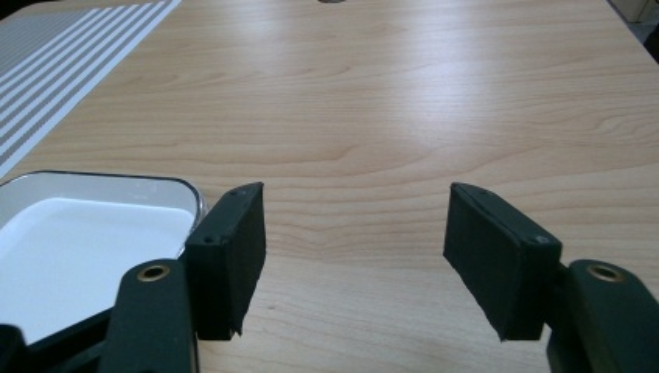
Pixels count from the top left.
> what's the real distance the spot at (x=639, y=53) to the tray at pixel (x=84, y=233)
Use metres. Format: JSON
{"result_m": 0.389}
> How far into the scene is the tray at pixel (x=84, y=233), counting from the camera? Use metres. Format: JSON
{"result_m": 0.203}
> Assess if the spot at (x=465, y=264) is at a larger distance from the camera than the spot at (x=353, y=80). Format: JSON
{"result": false}
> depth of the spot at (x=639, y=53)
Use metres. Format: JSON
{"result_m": 0.238}
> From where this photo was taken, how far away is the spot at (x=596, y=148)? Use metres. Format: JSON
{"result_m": 0.191}
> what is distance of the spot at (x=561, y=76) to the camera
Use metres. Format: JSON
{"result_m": 0.235}
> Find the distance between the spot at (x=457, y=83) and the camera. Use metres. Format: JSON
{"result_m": 0.249}
